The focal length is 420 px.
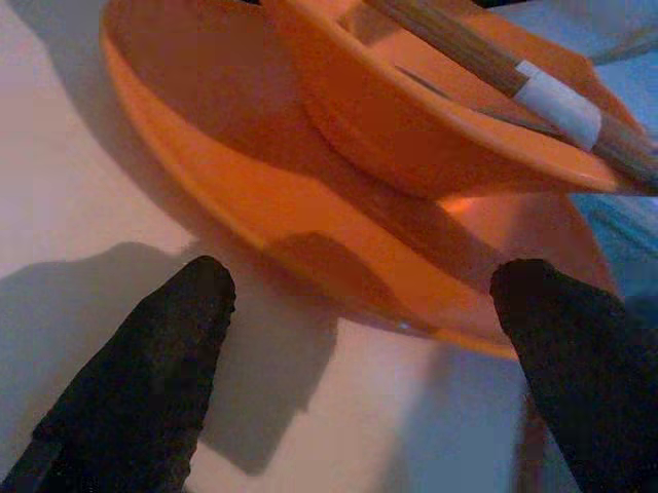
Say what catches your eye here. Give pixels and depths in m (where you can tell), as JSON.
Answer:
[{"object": "orange bowl", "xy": [432, 135]}, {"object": "wooden utensil", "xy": [494, 62], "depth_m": 0.098}, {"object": "orange plate", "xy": [309, 248], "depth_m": 0.125}]

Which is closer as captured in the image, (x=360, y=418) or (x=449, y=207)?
(x=360, y=418)

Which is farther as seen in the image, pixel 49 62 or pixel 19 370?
pixel 49 62

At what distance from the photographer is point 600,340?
0.066 m

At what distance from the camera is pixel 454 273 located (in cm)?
14.9

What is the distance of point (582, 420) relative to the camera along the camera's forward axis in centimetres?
6.9

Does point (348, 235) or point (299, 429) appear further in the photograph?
point (348, 235)

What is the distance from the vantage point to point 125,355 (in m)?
0.065

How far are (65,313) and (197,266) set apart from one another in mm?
33

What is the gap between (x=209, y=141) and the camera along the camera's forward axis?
5.09 inches

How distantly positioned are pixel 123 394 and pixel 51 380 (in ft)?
0.121

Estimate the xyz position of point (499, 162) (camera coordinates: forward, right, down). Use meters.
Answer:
(0.096, 0.038, -0.019)

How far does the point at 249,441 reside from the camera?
93 mm

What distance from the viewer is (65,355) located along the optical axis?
8.8 cm

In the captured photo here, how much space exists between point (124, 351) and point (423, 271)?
99 millimetres

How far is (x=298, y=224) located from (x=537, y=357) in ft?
0.243

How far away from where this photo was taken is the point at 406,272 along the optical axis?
0.138 meters

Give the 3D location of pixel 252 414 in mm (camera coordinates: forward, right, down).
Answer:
(97, -19, 39)
